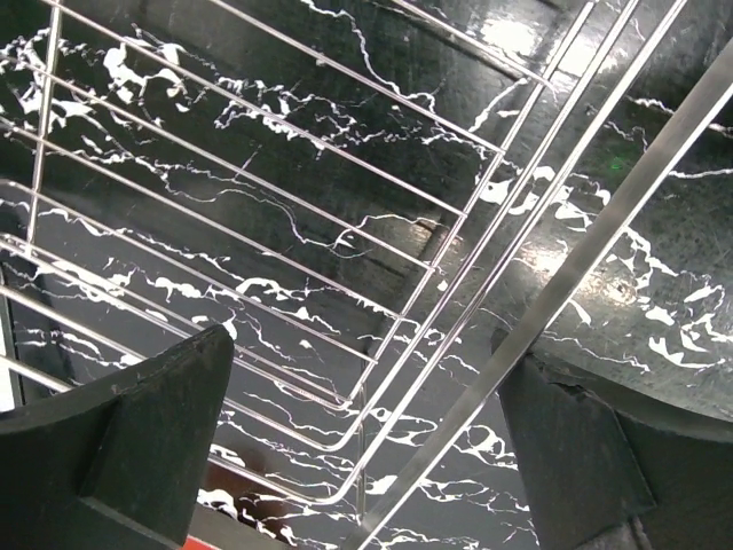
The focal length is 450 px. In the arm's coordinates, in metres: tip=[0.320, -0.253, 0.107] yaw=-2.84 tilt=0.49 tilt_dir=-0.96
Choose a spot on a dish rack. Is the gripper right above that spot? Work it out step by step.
Dish rack: at (21, 246)
Where the gripper would land: (393, 247)
Gap right in the picture ≈ -0.232 m
Gap up in the picture ≈ -0.015 m
Picture right, in the arm's axes = (cos(yaw), sin(yaw)) = (cos(-2.84), sin(-2.84)) = (-0.955, -0.297)
Picture up, in the arm's axes = (-sin(yaw), cos(yaw)) = (0.297, -0.955)
Move = gap right × picture right + gap up × picture up = -0.232 × (-0.955, -0.297) + (-0.015) × (0.297, -0.955) = (0.217, 0.083) m
New position = tip + move = (0.320, -0.253) + (0.217, 0.083) = (0.537, -0.170) m
Length of the move = √(0.217² + 0.083²) = 0.232 m
Lined up (within 0.02 m)? 0.232 ≥ 0.02, so no
